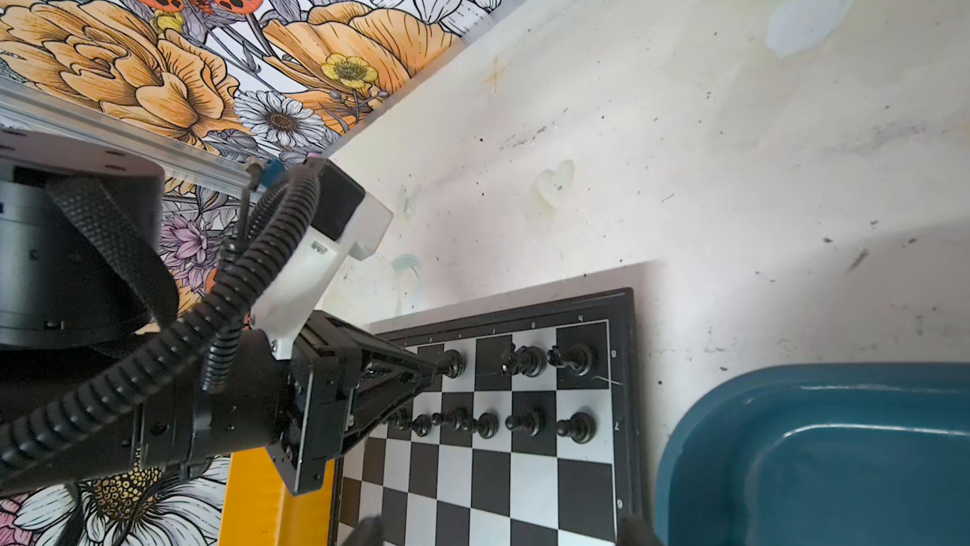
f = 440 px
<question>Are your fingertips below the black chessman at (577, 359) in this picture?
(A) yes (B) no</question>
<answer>A</answer>
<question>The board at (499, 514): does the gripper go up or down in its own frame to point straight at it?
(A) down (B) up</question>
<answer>A</answer>
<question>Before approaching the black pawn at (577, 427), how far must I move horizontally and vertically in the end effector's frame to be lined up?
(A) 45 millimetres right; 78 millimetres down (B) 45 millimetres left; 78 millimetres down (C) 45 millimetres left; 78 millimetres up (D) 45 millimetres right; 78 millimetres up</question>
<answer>A</answer>
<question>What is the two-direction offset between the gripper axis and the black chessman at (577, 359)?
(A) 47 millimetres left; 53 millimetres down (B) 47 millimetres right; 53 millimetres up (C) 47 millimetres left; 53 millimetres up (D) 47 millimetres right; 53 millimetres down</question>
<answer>D</answer>
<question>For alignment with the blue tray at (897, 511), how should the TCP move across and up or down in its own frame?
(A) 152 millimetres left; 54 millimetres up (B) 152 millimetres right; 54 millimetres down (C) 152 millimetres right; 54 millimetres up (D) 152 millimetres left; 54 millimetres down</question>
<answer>B</answer>
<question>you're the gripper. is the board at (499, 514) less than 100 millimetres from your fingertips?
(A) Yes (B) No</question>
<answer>B</answer>
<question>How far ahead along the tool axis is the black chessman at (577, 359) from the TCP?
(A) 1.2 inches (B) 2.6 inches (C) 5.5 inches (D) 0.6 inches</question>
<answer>C</answer>
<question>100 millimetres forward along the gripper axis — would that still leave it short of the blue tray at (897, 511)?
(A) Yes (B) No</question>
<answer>B</answer>
